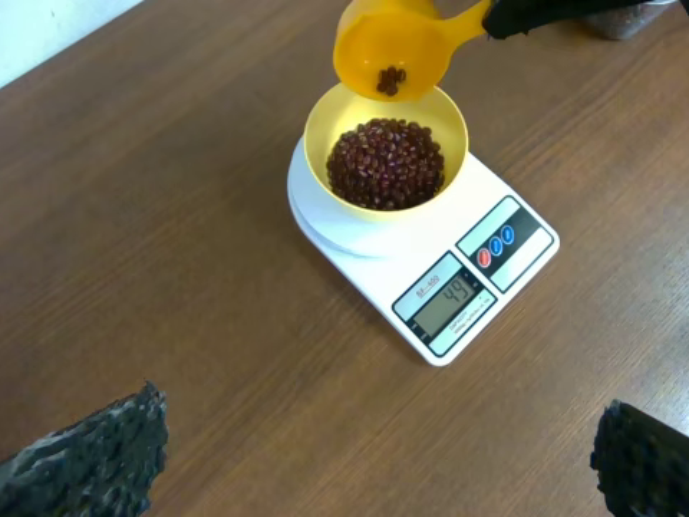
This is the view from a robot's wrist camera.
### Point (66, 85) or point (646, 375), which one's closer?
point (646, 375)

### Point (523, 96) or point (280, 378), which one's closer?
point (280, 378)

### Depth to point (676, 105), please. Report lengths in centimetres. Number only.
42.7

